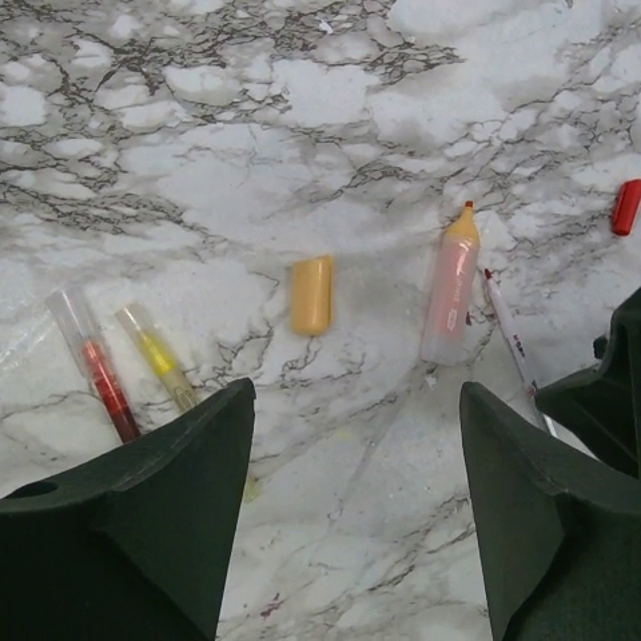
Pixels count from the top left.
Q1. Which direction, right or left, in the camera's frame, would you tell someone to slide the red pen located at (72, 314) so it sits level with the gripper side to side?
A1. Right.

Q2. Seen from behind a backlit sign showing this photo, does the red pen located at (72, 314) appear to the left or right of the yellow cap located at (313, 310)?
A2. Right.

Q3. Suppose something hits the yellow cap located at (313, 310) on the side opposite the thin white pen located at (505, 319). Does the yellow cap located at (313, 310) move left or right in the image?
A3. Right.

